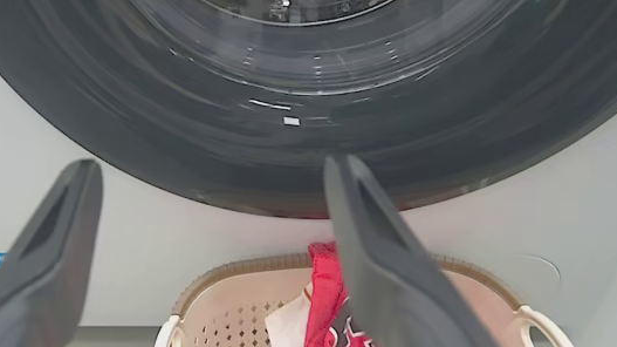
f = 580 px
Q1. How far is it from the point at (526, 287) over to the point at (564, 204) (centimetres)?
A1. 10.5 cm

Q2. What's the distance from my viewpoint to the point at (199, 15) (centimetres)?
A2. 38.9 cm

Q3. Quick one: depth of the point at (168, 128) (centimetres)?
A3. 37.6 cm

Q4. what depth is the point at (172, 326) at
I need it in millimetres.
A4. 436 mm

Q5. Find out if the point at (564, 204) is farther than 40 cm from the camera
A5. yes

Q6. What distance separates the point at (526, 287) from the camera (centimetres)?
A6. 57.1 cm

